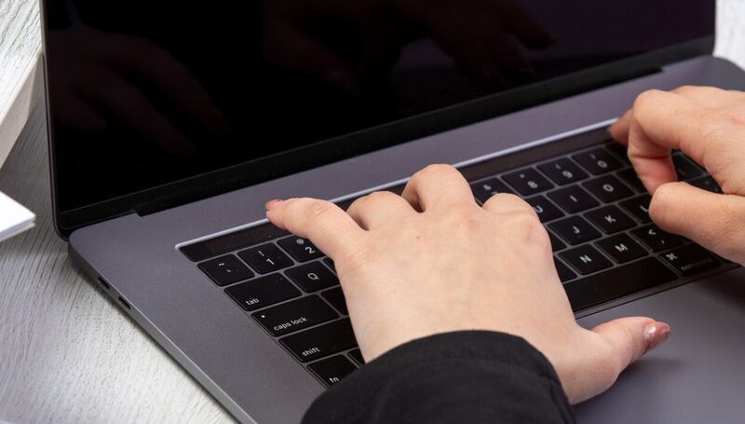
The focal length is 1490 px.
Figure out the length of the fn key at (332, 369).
18 mm
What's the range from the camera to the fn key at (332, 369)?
593 mm
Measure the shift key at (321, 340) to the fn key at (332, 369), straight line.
16 mm
